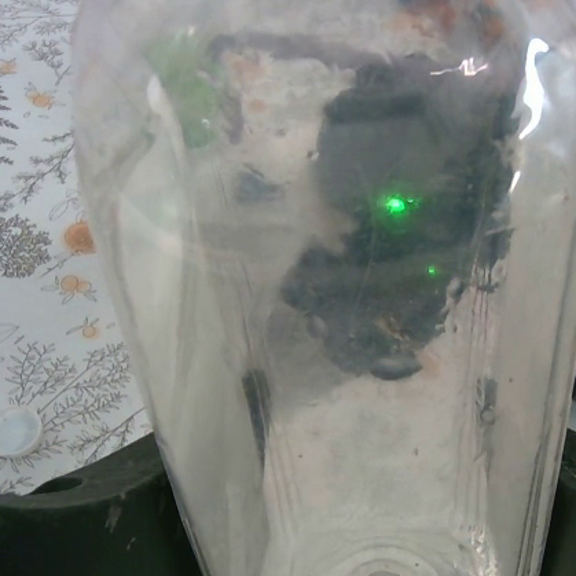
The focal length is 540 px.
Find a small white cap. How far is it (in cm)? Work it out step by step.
Location: (11, 433)
Endpoints: (11, 407), (11, 457)
Size in pixels = 457 − 407 = 50 px
True size ≈ 3.1 cm
Depth = focal length × true size / size in pixels = 540 × 3.1 / 50 = 33.5 cm
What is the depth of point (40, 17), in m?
0.499
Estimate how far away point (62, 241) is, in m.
0.403
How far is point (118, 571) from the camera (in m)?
0.066
